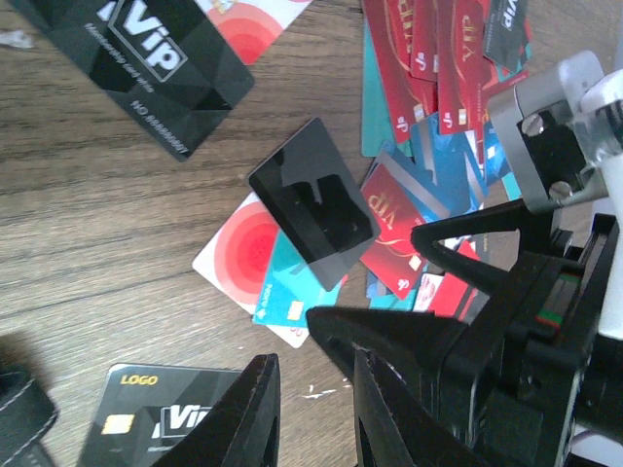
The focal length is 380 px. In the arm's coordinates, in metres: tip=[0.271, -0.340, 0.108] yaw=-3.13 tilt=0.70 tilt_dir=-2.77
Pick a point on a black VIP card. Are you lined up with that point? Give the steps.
Black VIP card: pixel (157, 53)
Where the gripper would land, going straight down: (180, 279)
Gap right in the image ≈ -0.003 m
Gap up in the image ≈ 0.094 m
Image right, in the arm's axes = (cos(yaw), sin(yaw)) = (cos(-3.13), sin(-3.13)) = (-1.000, -0.012)
Image up, in the arm's axes = (-sin(yaw), cos(yaw)) = (0.012, -1.000)
Move = gap right * image right + gap up * image up = -0.003 * (-1.000, -0.012) + 0.094 * (0.012, -1.000) = (0.004, -0.094) m
New position = tip + move = (0.271, -0.340) + (0.004, -0.094) = (0.275, -0.434) m
Length of the move = sqrt(0.004^2 + (-0.094)^2) = 0.094 m
Lined up (within 0.02 m)? 0.094 >= 0.02, so no
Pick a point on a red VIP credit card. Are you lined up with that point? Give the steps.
Red VIP credit card: pixel (424, 58)
Where the gripper would land, going straight down: (180, 279)
Gap right in the image ≈ 0.163 m
Gap up in the image ≈ 0.114 m
Image right, in the arm's axes = (cos(yaw), sin(yaw)) = (cos(-3.13), sin(-3.13)) = (-1.000, -0.012)
Image up, in the arm's axes = (-sin(yaw), cos(yaw)) = (0.012, -1.000)
Move = gap right * image right + gap up * image up = 0.163 * (-1.000, -0.012) + 0.114 * (0.012, -1.000) = (-0.162, -0.116) m
New position = tip + move = (0.271, -0.340) + (-0.162, -0.116) = (0.109, -0.456) m
Length of the move = sqrt((-0.162)^2 + (-0.116)^2) = 0.199 m
Lined up (within 0.02 m)? 0.199 >= 0.02, so no
